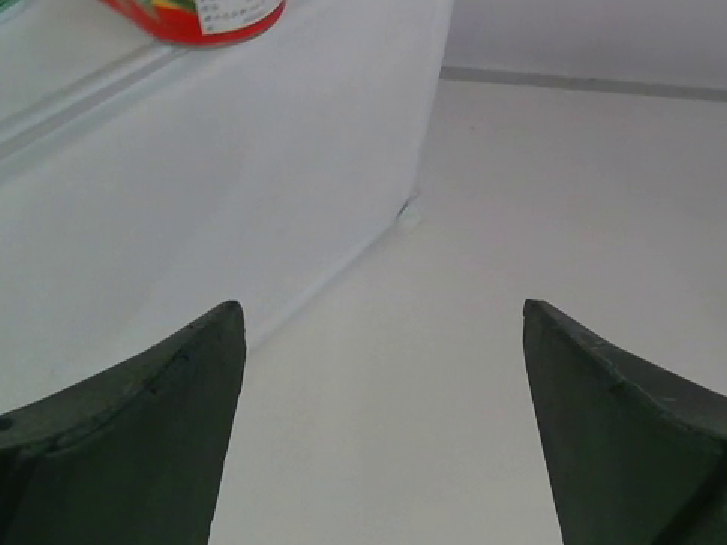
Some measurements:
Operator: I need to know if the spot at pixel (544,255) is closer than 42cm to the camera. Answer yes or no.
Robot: No.
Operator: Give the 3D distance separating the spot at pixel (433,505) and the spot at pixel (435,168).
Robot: 31.7cm.
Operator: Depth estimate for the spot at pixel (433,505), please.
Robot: 43.8cm.
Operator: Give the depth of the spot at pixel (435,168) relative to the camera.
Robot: 58.7cm.
